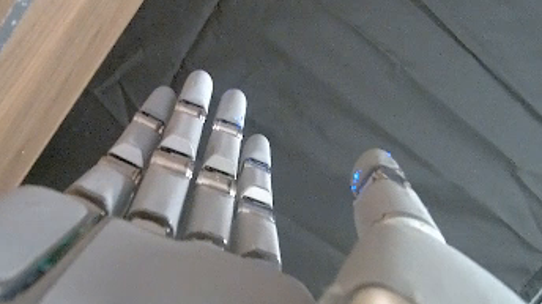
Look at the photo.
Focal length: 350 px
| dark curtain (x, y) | x=464, y=55 |
